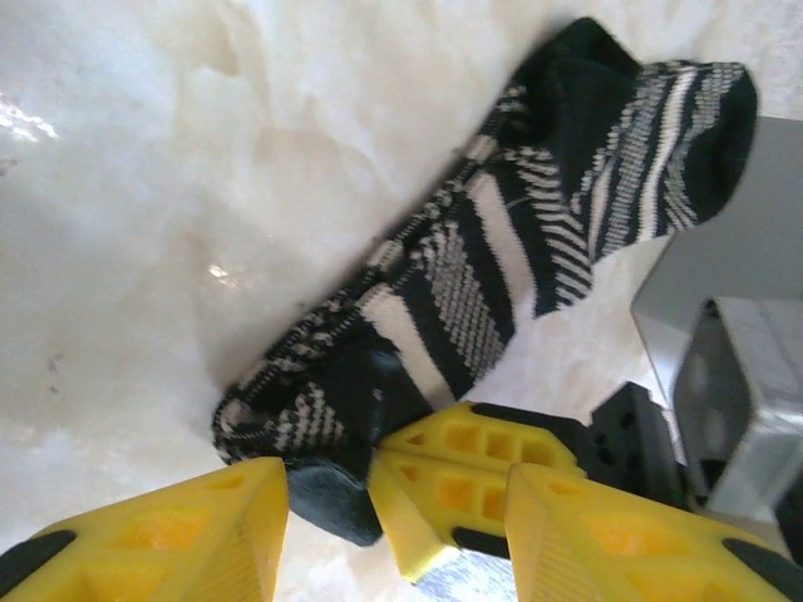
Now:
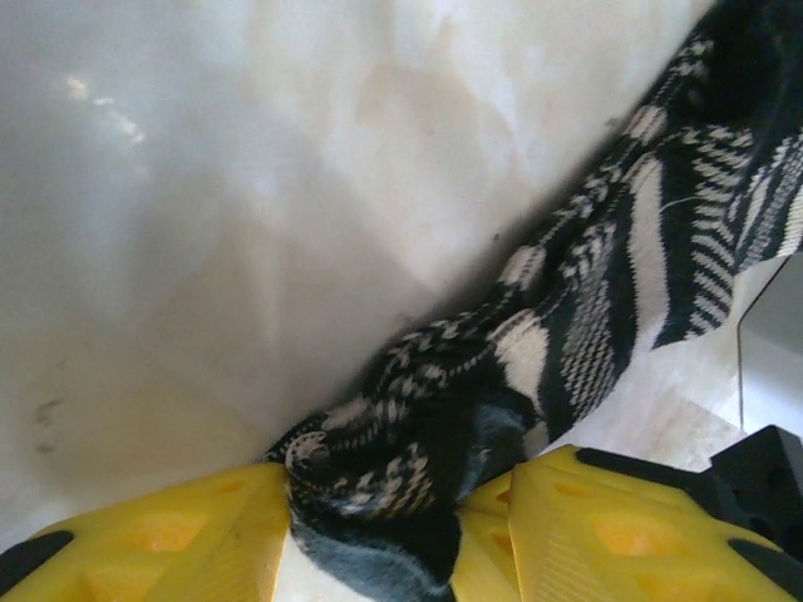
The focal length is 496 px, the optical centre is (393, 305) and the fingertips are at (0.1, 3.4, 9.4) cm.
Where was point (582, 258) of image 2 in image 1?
[427, 246]
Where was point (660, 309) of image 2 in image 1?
[529, 285]
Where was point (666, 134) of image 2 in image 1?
[495, 154]
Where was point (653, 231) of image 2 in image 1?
[504, 225]
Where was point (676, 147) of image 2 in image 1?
[500, 163]
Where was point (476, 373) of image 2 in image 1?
[351, 330]
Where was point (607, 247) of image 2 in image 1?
[454, 238]
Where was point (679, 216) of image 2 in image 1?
[524, 212]
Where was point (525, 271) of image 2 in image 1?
[384, 257]
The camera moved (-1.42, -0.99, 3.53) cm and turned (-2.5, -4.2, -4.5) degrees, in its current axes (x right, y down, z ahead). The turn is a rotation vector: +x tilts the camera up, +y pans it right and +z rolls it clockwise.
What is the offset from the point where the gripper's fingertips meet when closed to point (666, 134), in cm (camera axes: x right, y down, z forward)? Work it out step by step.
Match in image 1: (495, 154)
Lens distortion: small
With the camera's turn undone = (495, 154) rotated by (2.5, 4.2, 4.5) degrees = (548, 137)
Parallax in x = 548 − 666 = -118 px
Pixels from centre = 548 − 393 = 155 px
Depth = (focal length × move right − pixels from centre × move ahead) / parallax = (496 × (-1.42) − 155 × 3.53) / (-118) = (-704.32 − 547.15) / (-118) = -1251.47 / (-118) = 10.6 cm
Right of the camera = (x − centre x) × depth / focal length = (666 − 393) × 10.6 / 496 = 5.8 cm
Down from the camera = (y − centre y) × depth / focal length = (134 − 305) × 10.6 / 496 = -3.7 cm
From the fingertips = (right, down, depth) − fingertips = (5.8, -3.7, 10.6) − (0.1, 3.4, 9.4) = (5.7, -7.1, 1.2) cm
If I closed now, would that point be between the fingertips? no
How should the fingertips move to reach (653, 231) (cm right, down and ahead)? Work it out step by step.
Match in image 1: (504, 225)
Lens distortion: small
With the camera's turn undone = (504, 225) rotated by (2.5, 4.2, 4.5) degrees = (551, 211)
Parallax in x = 551 − 653 = -102 px
Pixels from centre = 551 − 393 = 158 px
Depth = (focal length × move right − pixels from centre × move ahead) / parallax = (496 × (-1.42) − 158 × 3.53) / (-102) = (-704.32 − 557.74) / (-102) = -1262.06 / (-102) = 12.4 cm
Right of the camera = (x − centre x) × depth / focal length = (653 − 393) × 12.4 / 496 = 6.5 cm
Down from the camera = (y − centre y) × depth / focal length = (231 − 305) × 12.4 / 496 = -1.9 cm
From the fingertips = (right, down, depth) − fingertips = (6.5, -1.9, 12.4) − (0.1, 3.4, 9.4) = (6.4, -5.3, 3.0) cm
If I closed now, would that point be between the fingertips? no
